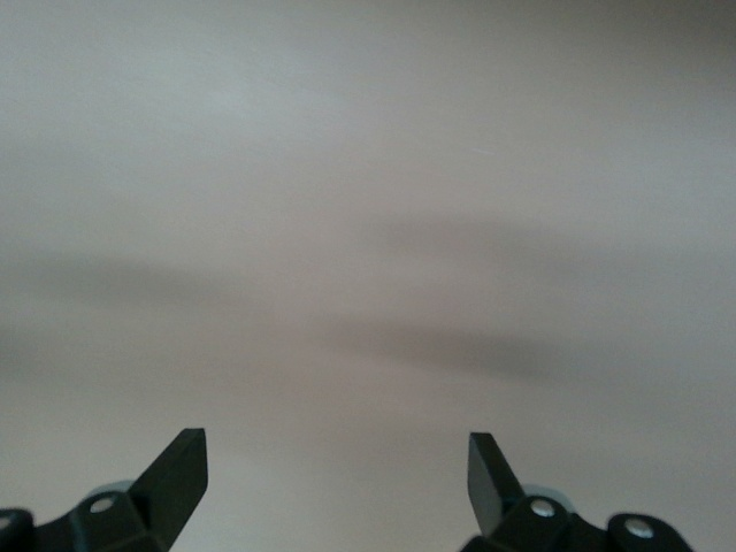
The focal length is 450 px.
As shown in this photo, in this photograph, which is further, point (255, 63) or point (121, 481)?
point (121, 481)

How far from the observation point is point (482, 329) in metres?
0.39

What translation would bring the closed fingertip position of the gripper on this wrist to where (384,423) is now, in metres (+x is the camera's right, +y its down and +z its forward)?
(0.024, 0.077, 0.252)

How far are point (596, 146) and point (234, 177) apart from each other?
28.9 cm

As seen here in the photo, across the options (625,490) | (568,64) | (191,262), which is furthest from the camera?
(625,490)

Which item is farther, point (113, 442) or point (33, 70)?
point (113, 442)

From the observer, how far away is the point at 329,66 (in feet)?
1.11

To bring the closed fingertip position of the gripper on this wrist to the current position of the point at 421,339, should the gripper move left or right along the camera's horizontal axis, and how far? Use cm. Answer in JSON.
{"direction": "right", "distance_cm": 5.5}

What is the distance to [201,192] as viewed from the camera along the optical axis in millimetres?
368

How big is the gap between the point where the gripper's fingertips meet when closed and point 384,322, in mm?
228

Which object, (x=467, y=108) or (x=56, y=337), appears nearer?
(x=467, y=108)

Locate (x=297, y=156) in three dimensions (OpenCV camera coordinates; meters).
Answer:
(-0.059, -0.097, 0.357)

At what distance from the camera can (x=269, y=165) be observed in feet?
1.18

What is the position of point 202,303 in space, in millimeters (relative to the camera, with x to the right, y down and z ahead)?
(-149, 22, 393)

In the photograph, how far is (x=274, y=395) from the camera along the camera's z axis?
1.355 ft

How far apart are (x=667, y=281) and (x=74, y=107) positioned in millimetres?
506

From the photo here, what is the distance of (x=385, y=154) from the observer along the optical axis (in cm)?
35.3

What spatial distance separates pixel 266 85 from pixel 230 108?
0.03m

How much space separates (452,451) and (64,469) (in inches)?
15.31

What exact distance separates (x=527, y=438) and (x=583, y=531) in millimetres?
338

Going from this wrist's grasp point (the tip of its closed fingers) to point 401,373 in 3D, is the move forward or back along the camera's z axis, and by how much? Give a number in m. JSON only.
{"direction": "forward", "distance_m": 0.237}

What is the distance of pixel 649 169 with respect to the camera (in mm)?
346

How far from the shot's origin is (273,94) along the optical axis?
1.133 ft

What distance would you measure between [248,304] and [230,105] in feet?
0.54

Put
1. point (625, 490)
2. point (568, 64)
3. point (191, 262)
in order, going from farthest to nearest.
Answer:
1. point (625, 490)
2. point (191, 262)
3. point (568, 64)

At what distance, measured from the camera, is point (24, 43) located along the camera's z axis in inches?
13.53

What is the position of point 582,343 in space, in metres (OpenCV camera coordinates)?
(0.184, 0.057, 0.386)
